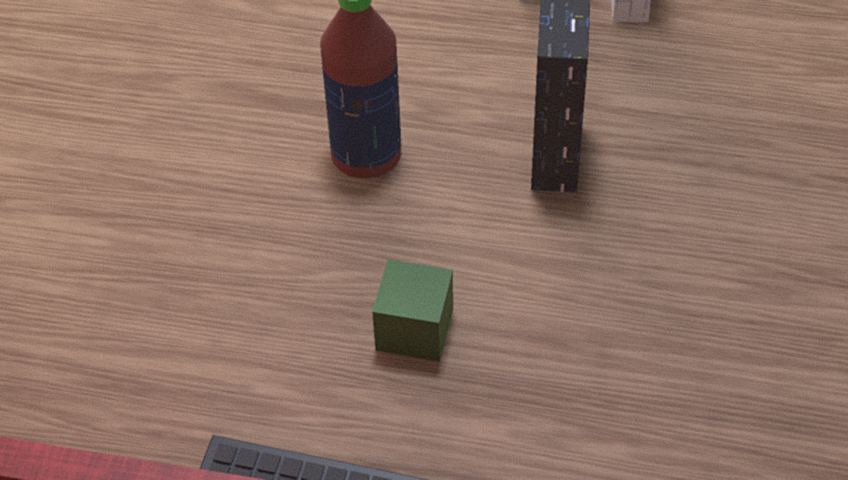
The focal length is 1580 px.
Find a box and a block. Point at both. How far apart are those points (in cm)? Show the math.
Box: at (560, 94), depth ≈ 140.0 cm
Block: at (413, 310), depth ≈ 134.7 cm
Gap in the image plane ≈ 22.9 cm
Depth gap = 140.0 − 134.7 = 5.3 cm
Total distance = √(gap in the image plane² + depth gap²) = √(22.9² + 5.3²) = 23.5 cm
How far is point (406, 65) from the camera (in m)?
1.613
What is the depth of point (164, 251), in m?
1.467
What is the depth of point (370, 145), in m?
1.482
